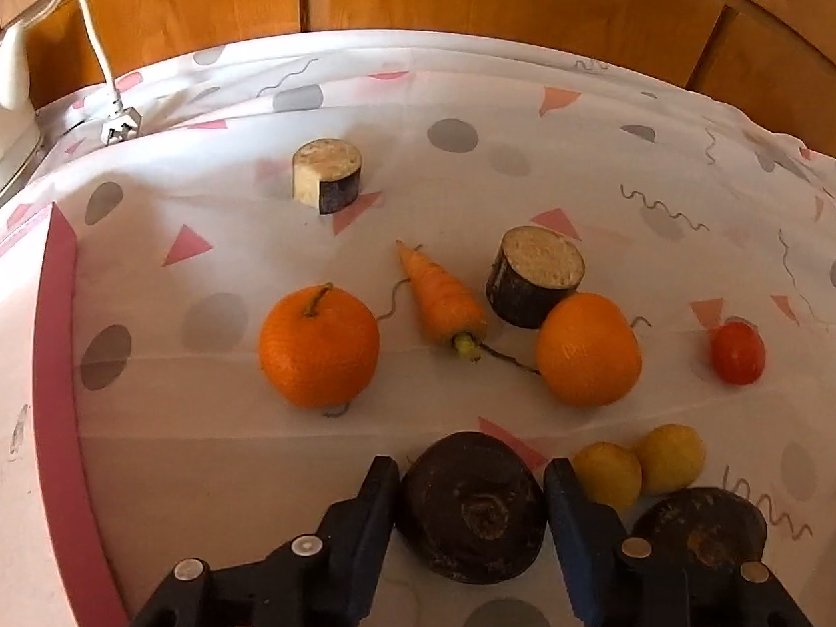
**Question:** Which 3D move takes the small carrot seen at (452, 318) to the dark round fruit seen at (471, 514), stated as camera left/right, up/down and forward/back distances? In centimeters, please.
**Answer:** 0.6 cm to the right / 5.5 cm down / 3.9 cm back

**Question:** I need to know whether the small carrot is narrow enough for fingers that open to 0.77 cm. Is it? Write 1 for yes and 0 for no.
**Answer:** 0

